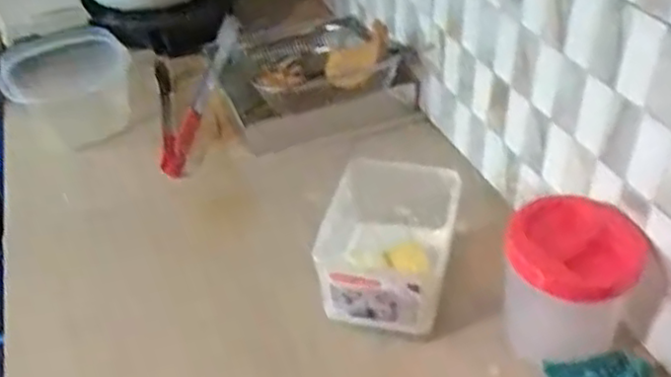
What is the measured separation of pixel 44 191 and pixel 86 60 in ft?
0.795

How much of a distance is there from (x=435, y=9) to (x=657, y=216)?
425 mm

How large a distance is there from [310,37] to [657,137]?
0.698 m

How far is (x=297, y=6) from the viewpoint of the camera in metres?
1.182

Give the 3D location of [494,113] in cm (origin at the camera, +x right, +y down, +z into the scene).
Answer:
(19.3, -9.0, 83.7)

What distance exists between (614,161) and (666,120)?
8.5 cm

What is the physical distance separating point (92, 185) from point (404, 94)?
52.8cm

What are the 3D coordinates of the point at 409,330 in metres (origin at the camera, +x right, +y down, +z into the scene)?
(0.072, 0.140, 0.682)

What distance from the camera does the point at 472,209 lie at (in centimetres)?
86.7

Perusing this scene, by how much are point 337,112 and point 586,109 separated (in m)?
0.381

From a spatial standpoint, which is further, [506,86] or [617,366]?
[506,86]

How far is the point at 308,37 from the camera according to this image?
1164mm

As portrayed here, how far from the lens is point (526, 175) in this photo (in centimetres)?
78.4

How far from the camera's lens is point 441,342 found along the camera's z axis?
0.680 meters

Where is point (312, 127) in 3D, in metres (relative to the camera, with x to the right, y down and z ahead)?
(-0.032, -0.084, 0.954)

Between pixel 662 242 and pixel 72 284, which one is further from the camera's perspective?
pixel 72 284

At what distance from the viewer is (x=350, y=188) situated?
2.474ft

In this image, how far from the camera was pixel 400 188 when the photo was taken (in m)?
0.762

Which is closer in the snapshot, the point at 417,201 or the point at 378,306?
the point at 378,306

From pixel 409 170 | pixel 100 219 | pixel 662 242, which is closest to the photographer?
pixel 662 242

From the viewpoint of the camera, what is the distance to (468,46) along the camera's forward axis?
2.742ft

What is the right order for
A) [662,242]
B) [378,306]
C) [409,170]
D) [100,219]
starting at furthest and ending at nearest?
1. [100,219]
2. [409,170]
3. [378,306]
4. [662,242]

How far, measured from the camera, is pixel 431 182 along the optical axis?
0.759 metres
